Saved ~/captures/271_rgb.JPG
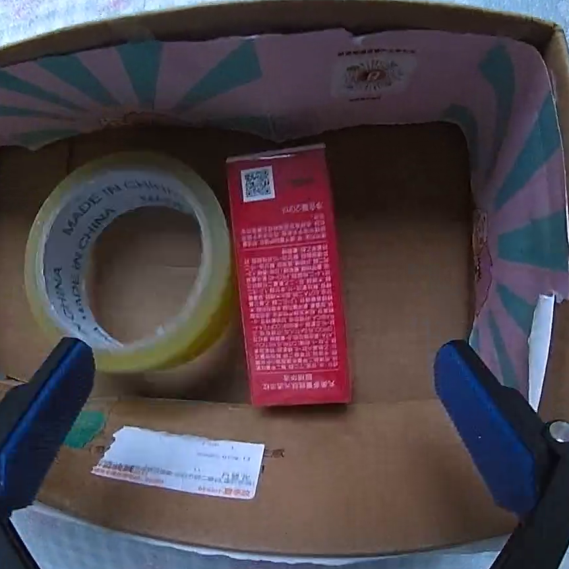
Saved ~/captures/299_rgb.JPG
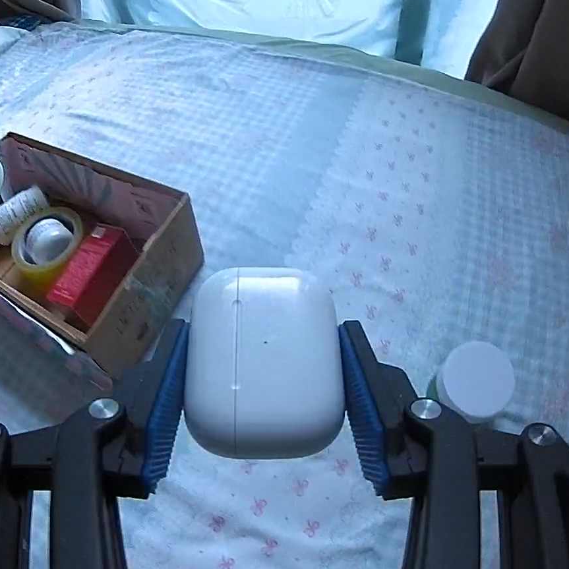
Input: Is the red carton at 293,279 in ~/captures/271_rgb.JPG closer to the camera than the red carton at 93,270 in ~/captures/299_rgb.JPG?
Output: yes
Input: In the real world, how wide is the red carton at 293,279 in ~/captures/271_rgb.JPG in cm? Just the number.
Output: 3.9
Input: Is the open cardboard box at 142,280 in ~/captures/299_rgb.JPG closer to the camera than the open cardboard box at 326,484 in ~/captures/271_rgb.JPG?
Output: no
